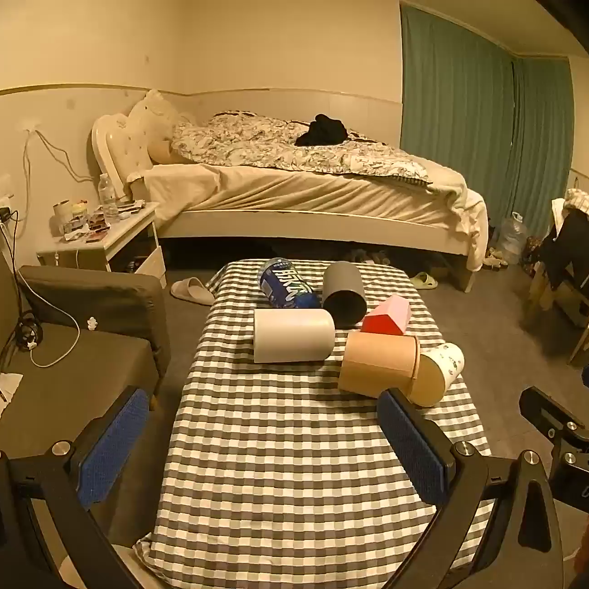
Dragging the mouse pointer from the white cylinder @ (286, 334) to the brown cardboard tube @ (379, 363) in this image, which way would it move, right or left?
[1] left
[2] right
2
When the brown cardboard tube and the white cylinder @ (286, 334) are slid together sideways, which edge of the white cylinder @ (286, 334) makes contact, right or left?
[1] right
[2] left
1
